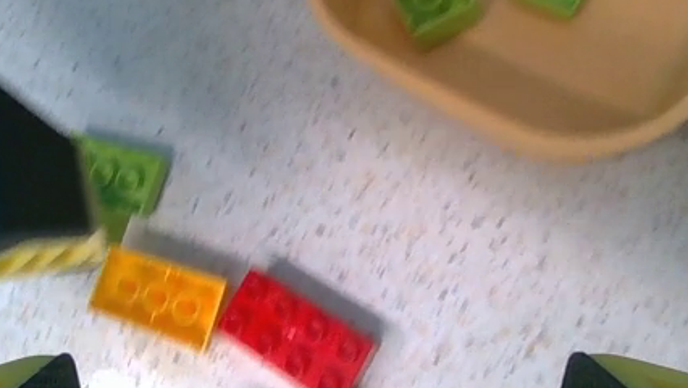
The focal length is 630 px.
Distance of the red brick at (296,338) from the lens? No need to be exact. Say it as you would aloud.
Twenty-seven centimetres.
